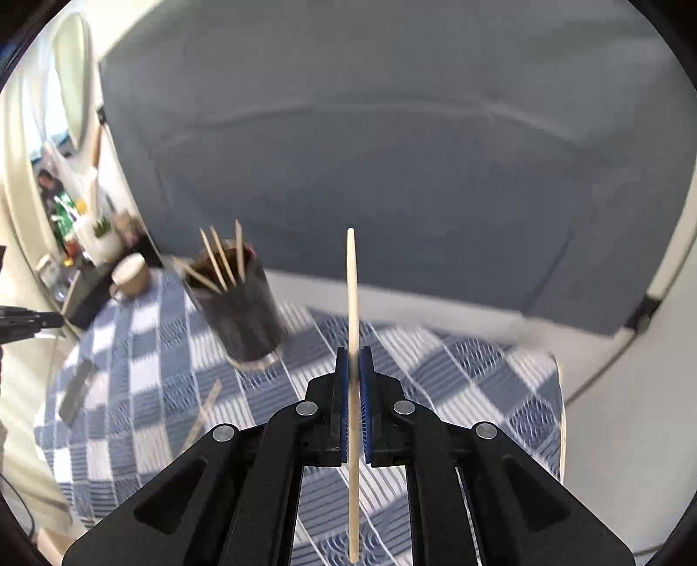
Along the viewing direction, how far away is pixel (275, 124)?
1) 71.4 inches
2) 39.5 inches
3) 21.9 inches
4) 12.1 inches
4
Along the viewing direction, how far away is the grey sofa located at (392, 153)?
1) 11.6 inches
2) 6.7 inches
1
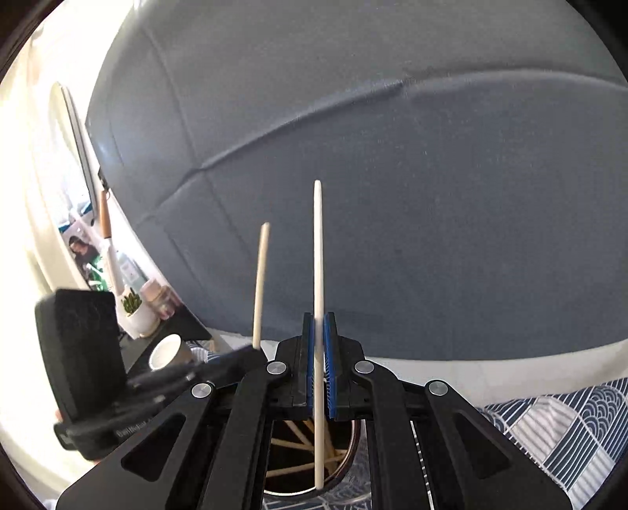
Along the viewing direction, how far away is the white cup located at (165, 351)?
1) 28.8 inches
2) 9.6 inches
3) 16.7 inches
3
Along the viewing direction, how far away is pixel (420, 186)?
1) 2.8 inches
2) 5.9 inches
2
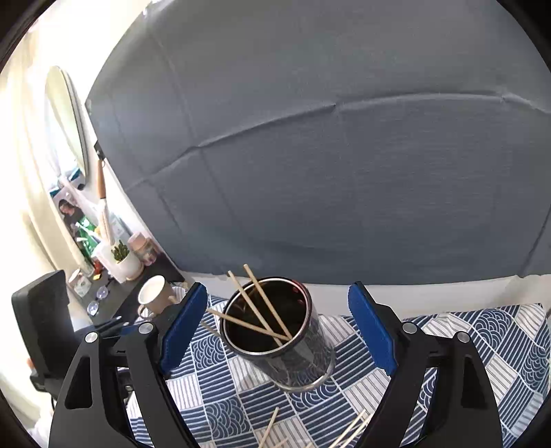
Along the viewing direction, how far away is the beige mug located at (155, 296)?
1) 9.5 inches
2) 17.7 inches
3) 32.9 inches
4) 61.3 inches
2
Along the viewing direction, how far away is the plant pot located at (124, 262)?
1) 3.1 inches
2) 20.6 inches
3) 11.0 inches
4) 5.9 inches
2
